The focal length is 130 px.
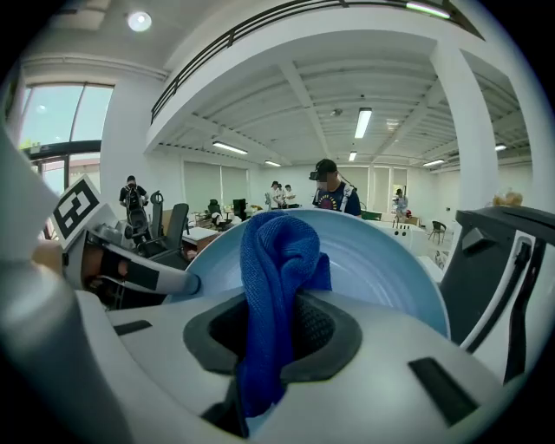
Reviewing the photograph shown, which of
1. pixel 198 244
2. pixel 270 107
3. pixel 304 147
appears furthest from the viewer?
pixel 304 147

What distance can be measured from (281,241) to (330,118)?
10.521ft

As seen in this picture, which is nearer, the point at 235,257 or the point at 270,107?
the point at 235,257

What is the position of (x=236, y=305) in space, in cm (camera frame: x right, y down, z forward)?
(-2.4, 5.2, 6.9)

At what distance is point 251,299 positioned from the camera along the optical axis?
0.074 meters

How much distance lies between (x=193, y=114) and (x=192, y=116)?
0.068m

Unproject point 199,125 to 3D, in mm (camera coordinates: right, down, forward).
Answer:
(-1522, -1908, 2091)

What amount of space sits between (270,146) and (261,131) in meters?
1.110

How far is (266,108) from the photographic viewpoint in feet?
6.511

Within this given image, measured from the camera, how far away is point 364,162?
4278 millimetres

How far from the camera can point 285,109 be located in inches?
79.13

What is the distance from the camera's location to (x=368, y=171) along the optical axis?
14.156 feet

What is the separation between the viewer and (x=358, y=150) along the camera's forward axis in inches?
151.80

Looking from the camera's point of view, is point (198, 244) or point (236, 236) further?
point (198, 244)

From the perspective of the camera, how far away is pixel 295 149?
420.8 centimetres

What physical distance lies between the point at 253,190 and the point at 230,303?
5.722m

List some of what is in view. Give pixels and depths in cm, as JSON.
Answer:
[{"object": "cloth", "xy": [276, 259], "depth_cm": 9.1}]

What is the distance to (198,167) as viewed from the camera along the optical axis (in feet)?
13.177
